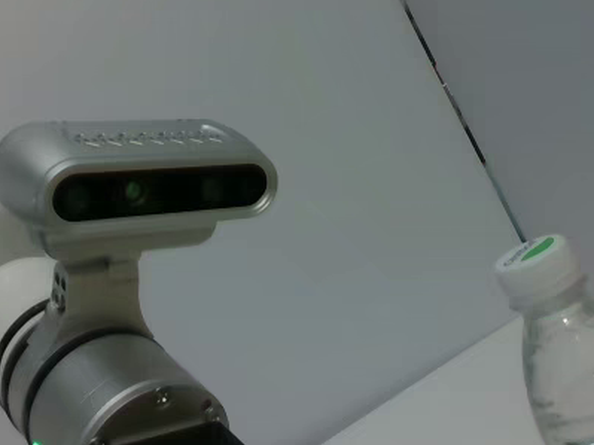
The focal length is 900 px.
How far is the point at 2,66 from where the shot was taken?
0.738 meters

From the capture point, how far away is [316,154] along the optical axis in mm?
810

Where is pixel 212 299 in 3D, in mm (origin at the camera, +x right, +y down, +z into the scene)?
(-74, 67, 791)

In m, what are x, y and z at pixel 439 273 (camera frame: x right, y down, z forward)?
(0.133, 0.047, 0.843)

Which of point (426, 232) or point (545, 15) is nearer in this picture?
point (545, 15)

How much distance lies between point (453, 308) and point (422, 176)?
12.8 cm

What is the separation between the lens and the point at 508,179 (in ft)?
2.712

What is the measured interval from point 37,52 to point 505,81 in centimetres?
38.9

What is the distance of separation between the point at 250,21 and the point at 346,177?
0.164m

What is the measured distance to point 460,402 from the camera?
0.747 metres

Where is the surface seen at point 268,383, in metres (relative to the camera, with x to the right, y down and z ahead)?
(-0.025, 0.142, 0.807)

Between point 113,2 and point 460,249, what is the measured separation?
0.385 meters

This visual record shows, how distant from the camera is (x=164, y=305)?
2.564 feet

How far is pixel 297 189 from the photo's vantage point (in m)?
0.807

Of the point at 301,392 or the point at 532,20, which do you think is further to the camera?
the point at 301,392

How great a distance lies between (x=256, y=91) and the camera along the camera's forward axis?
0.795 m

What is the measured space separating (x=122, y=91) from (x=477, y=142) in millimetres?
328

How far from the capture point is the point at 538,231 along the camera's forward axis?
0.830 meters

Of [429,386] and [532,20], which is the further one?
[429,386]

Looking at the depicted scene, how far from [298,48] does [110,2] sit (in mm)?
167

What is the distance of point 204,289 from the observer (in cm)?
78.9
